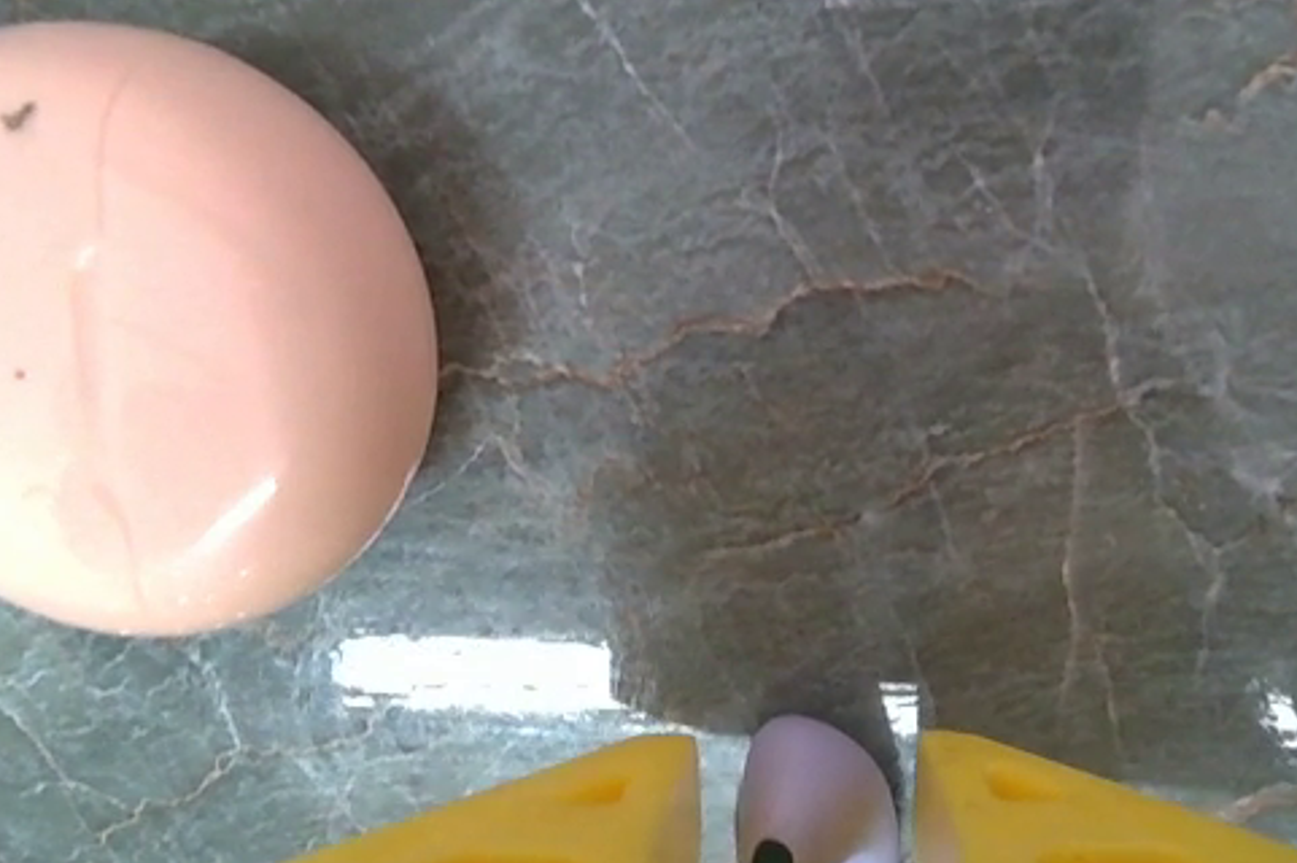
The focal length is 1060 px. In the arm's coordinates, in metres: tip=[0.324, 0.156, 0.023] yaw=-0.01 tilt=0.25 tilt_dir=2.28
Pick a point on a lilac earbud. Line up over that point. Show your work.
Lilac earbud: at (821, 821)
Where the gripper would land: (807, 778)
Error right in the picture ≈ 0.001 m
Error up in the picture ≈ -0.002 m
Picture right, in the arm's axes = (cos(yaw), sin(yaw)) = (cos(-0.01), sin(-0.01)) = (1.000, -0.010)
Picture up, in the arm's axes = (-sin(yaw), cos(yaw)) = (0.010, 1.000)
Move = error right × picture right + error up × picture up = 0.001 × (1.000, -0.010) + (-0.002) × (0.010, 1.000) = (0.001, -0.002) m
Goal = tip + move = (0.324, 0.156) + (0.001, -0.002) = (0.325, 0.154) m
Distance to move = √(0.001² + (-0.002)²) = 0.002 m
Lined up already (within 0.02 m)? 0.002 < 0.02, so yes
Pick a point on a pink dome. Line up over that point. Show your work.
Pink dome: at (163, 324)
Where the gripper would land: (807, 778)
Error right in the picture ≈ -0.044 m
Error up in the picture ≈ 0.043 m
Picture right, in the arm's axes = (cos(yaw), sin(yaw)) = (cos(-0.01), sin(-0.01)) = (1.000, -0.010)
Picture up, in the arm's axes = (-sin(yaw), cos(yaw)) = (0.010, 1.000)
Move = error right × picture right + error up × picture up = -0.044 × (1.000, -0.010) + 0.043 × (0.010, 1.000) = (-0.044, 0.043) m
Goal = tip + move = (0.324, 0.156) + (-0.044, 0.043) = (0.280, 0.199) m
Distance to move = √((-0.044)² + 0.043²) = 0.062 m
Lined up already (within 0.02 m)? 0.062 ≥ 0.02, so no
